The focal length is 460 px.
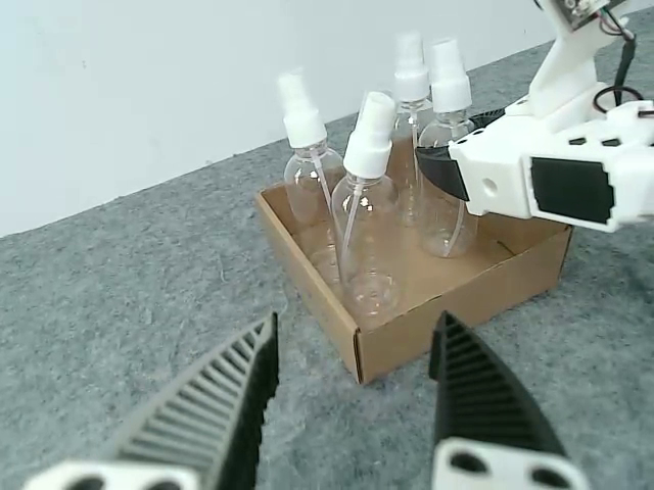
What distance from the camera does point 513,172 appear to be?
7.79 inches

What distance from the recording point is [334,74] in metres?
0.465

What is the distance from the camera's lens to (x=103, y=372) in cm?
28.2

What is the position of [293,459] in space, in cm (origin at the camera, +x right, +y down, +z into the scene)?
(-1.6, 10.3, 22.8)

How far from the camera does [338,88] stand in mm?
474

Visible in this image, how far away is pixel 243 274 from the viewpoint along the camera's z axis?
32.1 cm

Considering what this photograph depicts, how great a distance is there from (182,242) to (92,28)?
18.7cm

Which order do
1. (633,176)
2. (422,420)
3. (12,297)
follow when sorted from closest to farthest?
(633,176), (422,420), (12,297)

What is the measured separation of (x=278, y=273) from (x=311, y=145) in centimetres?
10.2

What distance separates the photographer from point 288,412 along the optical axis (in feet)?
0.802

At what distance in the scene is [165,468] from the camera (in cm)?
7.5

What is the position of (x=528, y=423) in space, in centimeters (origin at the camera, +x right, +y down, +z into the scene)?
(3.6, 3.1, 8.3)

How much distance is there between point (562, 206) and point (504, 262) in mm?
52

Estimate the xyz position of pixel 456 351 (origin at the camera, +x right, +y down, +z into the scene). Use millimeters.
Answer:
(30, 23, 105)

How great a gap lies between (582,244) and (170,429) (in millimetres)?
277

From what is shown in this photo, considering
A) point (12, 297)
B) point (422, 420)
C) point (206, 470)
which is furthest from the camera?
point (12, 297)

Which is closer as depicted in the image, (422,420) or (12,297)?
(422,420)

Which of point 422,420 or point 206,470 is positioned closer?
point 206,470

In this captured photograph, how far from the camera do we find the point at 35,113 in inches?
14.87

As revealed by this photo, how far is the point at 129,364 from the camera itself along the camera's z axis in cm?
28.2

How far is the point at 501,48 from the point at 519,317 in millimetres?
389

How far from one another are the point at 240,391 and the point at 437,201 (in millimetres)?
225

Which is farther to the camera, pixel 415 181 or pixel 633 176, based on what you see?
pixel 415 181
